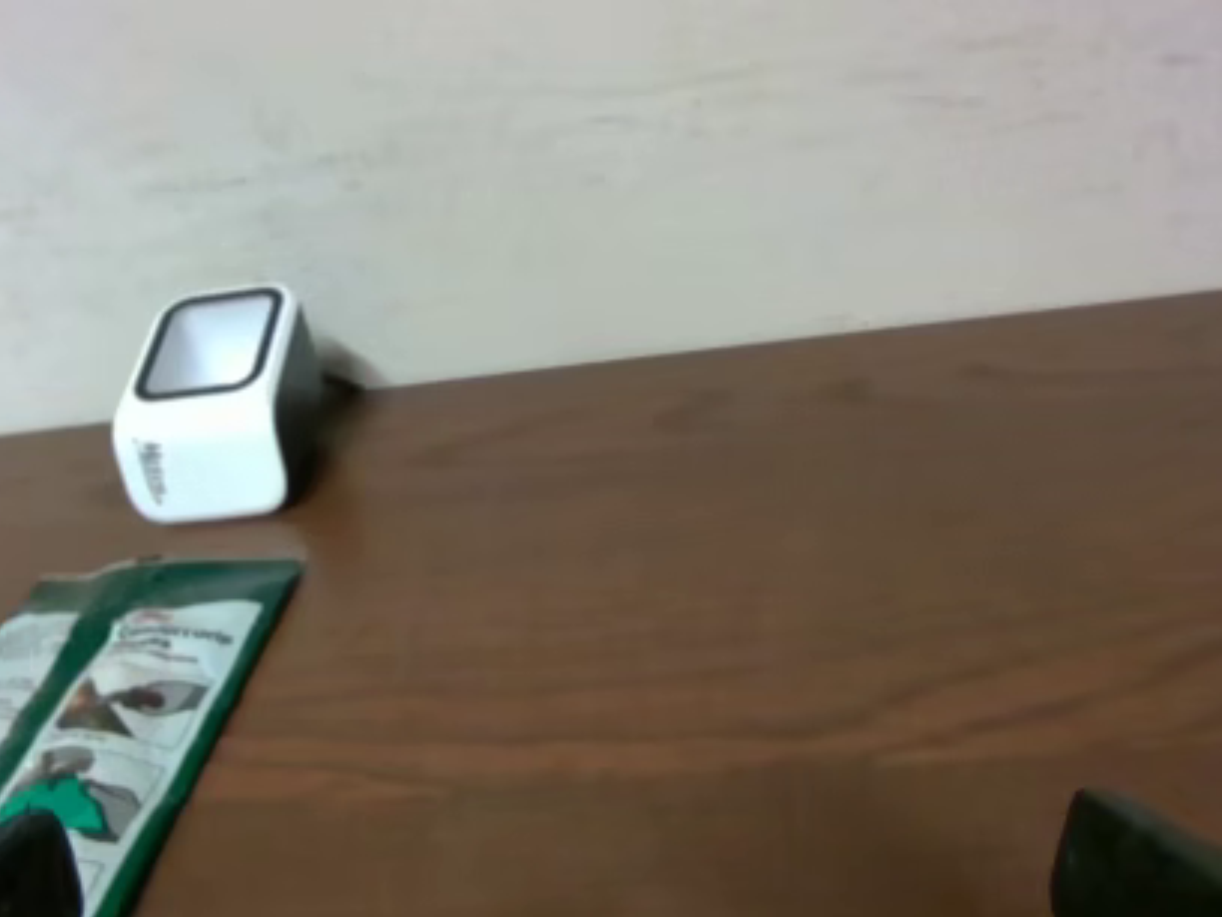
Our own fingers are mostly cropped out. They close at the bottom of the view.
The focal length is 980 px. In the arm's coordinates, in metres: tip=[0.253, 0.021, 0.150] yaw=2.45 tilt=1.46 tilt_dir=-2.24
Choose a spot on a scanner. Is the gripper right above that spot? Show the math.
Scanner: pixel (217, 403)
Going straight down, the gripper lands: below the image
Error right in the image ≈ -0.186 m
Error up in the image ≈ 0.388 m
Image right, in the arm's axes = (cos(yaw), sin(yaw)) = (cos(2.45), sin(2.45)) = (-0.770, 0.638)
Image up, in the arm's axes = (-sin(yaw), cos(yaw)) = (-0.638, -0.770)
Move = error right × image right + error up × image up = -0.186 × (-0.770, 0.638) + 0.388 × (-0.638, -0.770) = (-0.104, -0.417) m
Target = tip + move = (0.253, 0.021) + (-0.104, -0.417) = (0.149, -0.396) m
Distance to move = √((-0.104)² + (-0.417)²) = 0.430 m
Lined up (within 0.02 m)? 0.430 ≥ 0.02, so no
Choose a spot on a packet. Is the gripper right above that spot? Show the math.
Packet: pixel (46, 747)
Going straight down, the gripper lands: below the image
Error right in the image ≈ -0.209 m
Error up in the image ≈ 0.197 m
Image right, in the arm's axes = (cos(yaw), sin(yaw)) = (cos(2.45), sin(2.45)) = (-0.770, 0.638)
Image up, in the arm's axes = (-sin(yaw), cos(yaw)) = (-0.638, -0.770)
Move = error right × image right + error up × image up = -0.209 × (-0.770, 0.638) + 0.197 × (-0.638, -0.770) = (0.035, -0.285) m
Target = tip + move = (0.253, 0.021) + (0.035, -0.285) = (0.288, -0.264) m
Distance to move = √(0.035² + (-0.285)²) = 0.287 m
Lined up (within 0.02 m)? 0.287 ≥ 0.02, so no
